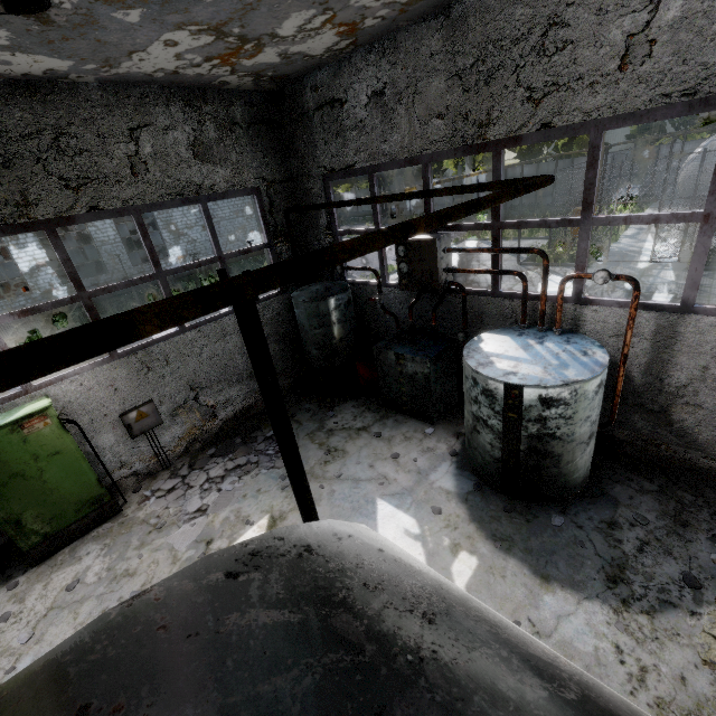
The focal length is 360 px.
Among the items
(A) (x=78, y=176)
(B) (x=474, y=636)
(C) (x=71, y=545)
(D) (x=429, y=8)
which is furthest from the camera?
(C) (x=71, y=545)

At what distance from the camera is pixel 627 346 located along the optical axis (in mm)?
5242

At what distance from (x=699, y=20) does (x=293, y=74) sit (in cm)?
619

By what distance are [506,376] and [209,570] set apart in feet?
14.6

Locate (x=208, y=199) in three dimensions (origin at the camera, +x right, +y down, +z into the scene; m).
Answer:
(-3.07, -3.26, 7.37)

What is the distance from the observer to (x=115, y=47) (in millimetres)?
4684

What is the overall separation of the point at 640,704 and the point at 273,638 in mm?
4479

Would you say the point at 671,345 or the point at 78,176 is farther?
the point at 78,176

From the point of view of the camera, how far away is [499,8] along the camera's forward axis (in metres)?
4.76

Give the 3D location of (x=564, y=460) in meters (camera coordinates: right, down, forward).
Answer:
(2.99, 1.48, 5.18)

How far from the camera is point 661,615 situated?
159 inches

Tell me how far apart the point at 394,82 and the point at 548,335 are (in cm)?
499

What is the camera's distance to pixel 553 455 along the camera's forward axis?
5.14 meters

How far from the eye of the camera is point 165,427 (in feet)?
24.9

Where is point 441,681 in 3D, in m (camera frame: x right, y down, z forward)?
(0.26, 1.01, 1.12)

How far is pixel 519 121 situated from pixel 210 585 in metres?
6.39

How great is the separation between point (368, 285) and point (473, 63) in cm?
446

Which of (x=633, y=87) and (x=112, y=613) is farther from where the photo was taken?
(x=633, y=87)

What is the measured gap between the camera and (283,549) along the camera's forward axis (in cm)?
160

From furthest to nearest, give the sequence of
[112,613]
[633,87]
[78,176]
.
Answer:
1. [78,176]
2. [633,87]
3. [112,613]

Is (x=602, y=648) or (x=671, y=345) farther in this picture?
(x=671, y=345)

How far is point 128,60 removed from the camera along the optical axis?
5141mm

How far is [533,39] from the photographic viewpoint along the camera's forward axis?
15.3ft
